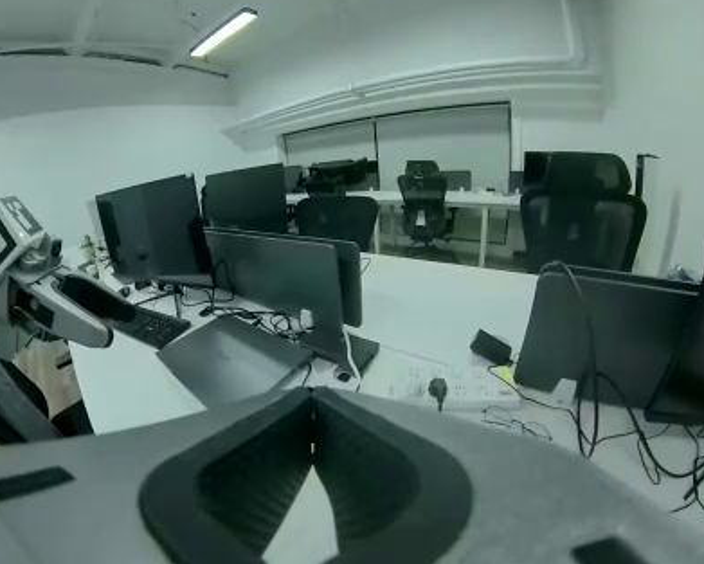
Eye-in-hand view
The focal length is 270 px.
From the camera's point of view, is the surface at 436,139 more than 600 centimeters away? No
How far are the surface at 272,85 and the surface at 166,278 from each other? Give it in centimeters. 429.2 centimeters
Check whether the surface at 272,85 lies at a greater depth than the surface at 375,352. Yes
